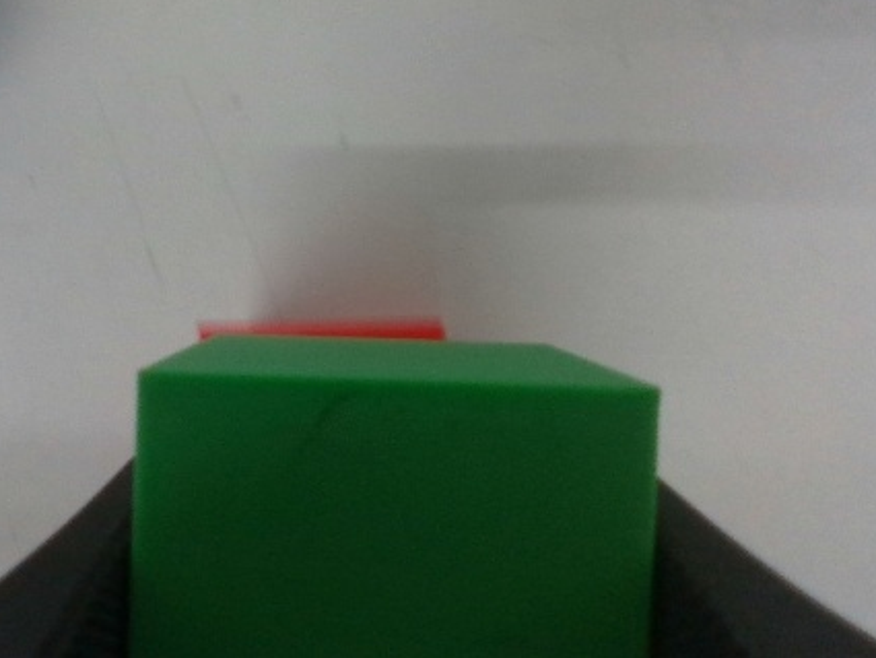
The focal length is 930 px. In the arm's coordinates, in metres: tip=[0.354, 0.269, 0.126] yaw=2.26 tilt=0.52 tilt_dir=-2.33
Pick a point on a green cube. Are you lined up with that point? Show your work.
Green cube: at (398, 487)
Going straight down, the gripper lands at: (367, 547)
Error right in the image ≈ 0.004 m
Error up in the image ≈ 0.008 m
Image right, in the arm's axes = (cos(yaw), sin(yaw)) = (cos(2.26), sin(2.26)) = (-0.636, 0.772)
Image up, in the arm's axes = (-sin(yaw), cos(yaw)) = (-0.772, -0.636)
Move = error right × image right + error up × image up = 0.004 × (-0.636, 0.772) + 0.008 × (-0.772, -0.636) = (-0.009, -0.002) m
Target = tip + move = (0.354, 0.269) + (-0.009, -0.002) = (0.345, 0.267) m
Distance to move = √((-0.009)² + (-0.002)²) = 0.009 m
Lined up (within 0.02 m)? 0.009 < 0.02, so yes
